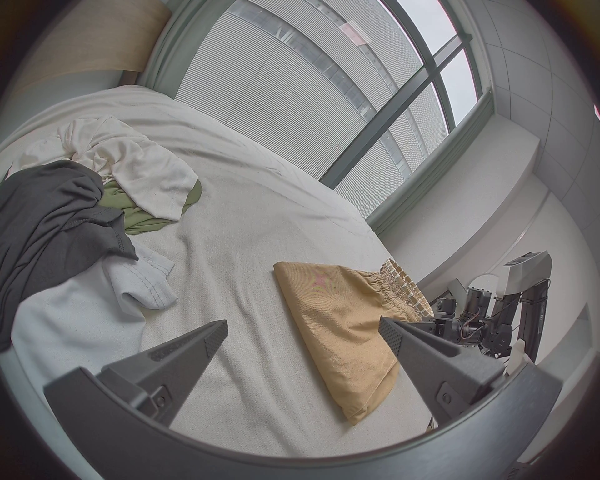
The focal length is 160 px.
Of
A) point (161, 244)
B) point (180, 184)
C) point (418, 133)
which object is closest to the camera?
point (161, 244)

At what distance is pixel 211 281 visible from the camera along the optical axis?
18.6 cm

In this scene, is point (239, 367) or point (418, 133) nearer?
point (239, 367)

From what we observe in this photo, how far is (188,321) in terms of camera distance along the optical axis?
139 millimetres

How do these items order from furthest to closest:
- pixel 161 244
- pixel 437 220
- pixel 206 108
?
pixel 437 220
pixel 206 108
pixel 161 244

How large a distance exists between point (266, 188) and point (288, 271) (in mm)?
306

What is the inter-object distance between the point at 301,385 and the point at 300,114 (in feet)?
4.427

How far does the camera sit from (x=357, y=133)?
119.6 cm

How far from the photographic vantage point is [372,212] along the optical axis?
5.824 feet

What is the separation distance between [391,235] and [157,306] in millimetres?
2201

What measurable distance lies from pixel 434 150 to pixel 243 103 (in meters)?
1.919

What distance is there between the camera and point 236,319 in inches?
6.93

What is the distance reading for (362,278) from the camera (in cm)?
33.8

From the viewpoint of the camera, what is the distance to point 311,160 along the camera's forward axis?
49.81 inches

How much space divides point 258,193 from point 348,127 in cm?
120.0

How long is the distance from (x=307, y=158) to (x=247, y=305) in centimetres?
129.0

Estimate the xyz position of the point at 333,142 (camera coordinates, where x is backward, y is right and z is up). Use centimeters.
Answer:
(-120.8, 28.8, 81.7)

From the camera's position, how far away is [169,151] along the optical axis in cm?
23.1

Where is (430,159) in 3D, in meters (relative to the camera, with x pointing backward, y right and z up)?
(-1.329, 1.410, 0.867)

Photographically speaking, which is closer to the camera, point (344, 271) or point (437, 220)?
point (344, 271)

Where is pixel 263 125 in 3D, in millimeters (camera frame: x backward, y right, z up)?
(-955, -247, 784)

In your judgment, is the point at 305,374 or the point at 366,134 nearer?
the point at 305,374

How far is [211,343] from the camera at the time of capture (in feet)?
0.231
